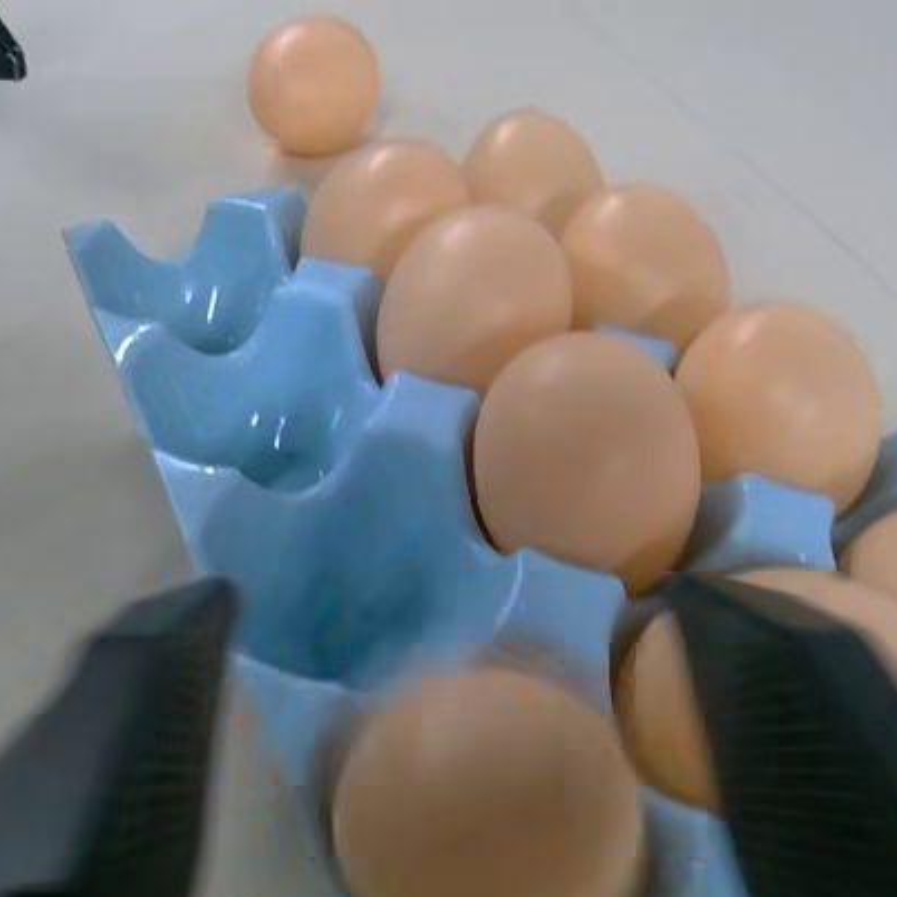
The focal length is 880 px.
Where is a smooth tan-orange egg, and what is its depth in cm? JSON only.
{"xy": [489, 831], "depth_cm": 9.9}
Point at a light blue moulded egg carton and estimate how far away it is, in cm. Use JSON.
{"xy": [291, 525], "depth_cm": 15.5}
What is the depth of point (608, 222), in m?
0.183
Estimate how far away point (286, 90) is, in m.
0.266
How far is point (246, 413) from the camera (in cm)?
18.5
